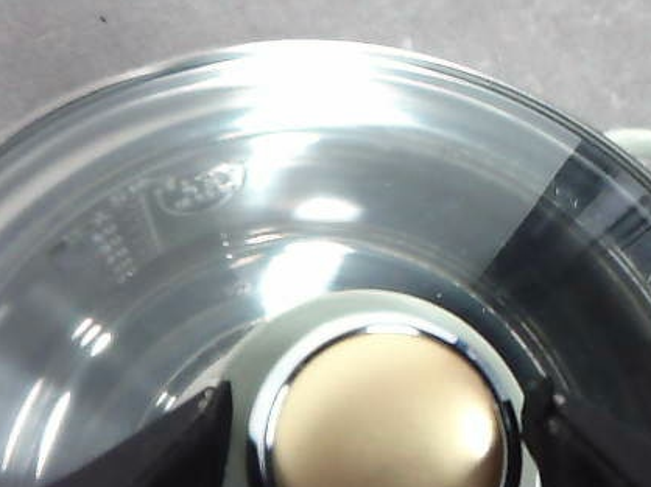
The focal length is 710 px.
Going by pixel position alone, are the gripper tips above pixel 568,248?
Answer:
no
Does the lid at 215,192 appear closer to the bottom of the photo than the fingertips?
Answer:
no
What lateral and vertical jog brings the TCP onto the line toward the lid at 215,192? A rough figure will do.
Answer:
5 cm left, then 2 cm up
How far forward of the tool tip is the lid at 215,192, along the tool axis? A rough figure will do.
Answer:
9 cm
